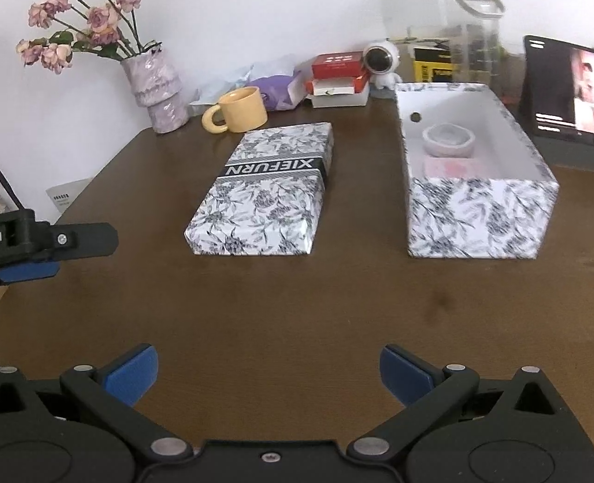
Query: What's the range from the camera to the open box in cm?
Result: 42.0 centimeters
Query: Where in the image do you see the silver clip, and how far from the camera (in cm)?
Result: I can't tell, because I don't see any silver clip.
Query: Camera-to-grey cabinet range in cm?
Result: There isn't a grey cabinet in this view.
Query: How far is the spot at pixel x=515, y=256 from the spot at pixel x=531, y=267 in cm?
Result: 2.2 centimeters
